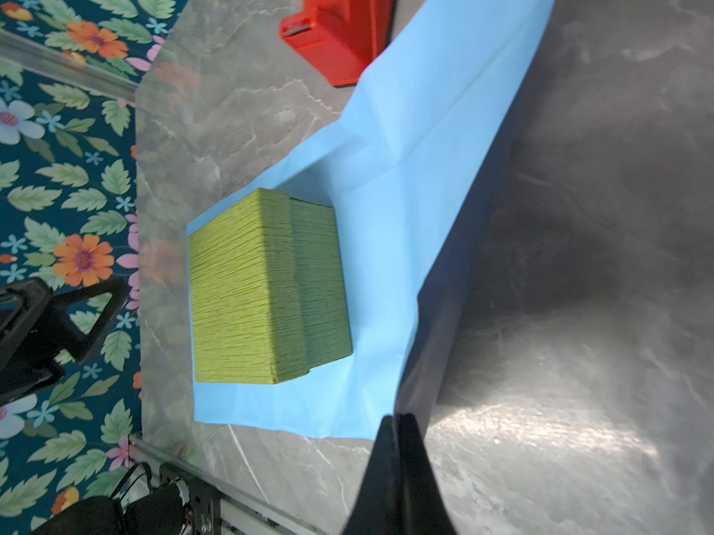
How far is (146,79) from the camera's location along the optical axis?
69.4 cm

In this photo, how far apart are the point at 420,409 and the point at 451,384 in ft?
0.177

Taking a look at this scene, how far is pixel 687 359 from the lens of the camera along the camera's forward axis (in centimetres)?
11.6

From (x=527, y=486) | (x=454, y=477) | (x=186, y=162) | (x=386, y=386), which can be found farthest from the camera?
(x=186, y=162)

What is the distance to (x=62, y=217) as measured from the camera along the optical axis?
0.704 m

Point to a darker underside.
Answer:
(454, 259)

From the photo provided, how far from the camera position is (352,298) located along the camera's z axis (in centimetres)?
26.2

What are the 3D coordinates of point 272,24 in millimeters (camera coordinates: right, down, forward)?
(-95, -264, 354)

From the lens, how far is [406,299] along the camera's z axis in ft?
0.731

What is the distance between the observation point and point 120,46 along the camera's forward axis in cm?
68.3

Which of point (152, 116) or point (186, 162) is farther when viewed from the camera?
point (152, 116)

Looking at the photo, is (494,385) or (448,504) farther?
(448,504)

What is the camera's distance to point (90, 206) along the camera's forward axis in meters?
0.735

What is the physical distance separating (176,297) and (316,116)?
408 mm

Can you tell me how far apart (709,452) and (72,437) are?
3.018 feet

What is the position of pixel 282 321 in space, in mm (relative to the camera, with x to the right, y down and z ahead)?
(-49, 35, 217)

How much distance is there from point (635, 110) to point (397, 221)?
0.150 meters

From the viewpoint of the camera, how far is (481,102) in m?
0.182
